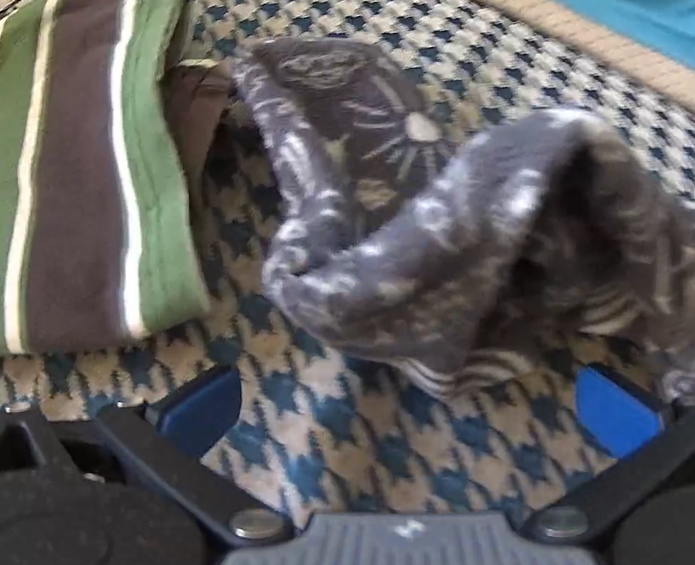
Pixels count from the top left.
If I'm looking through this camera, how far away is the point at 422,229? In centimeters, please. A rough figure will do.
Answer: 11 cm
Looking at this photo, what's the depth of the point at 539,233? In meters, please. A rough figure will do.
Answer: 0.14 m
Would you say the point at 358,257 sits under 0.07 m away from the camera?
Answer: no
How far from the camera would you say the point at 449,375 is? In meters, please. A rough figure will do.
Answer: 0.15 m
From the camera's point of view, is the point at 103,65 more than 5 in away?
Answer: yes
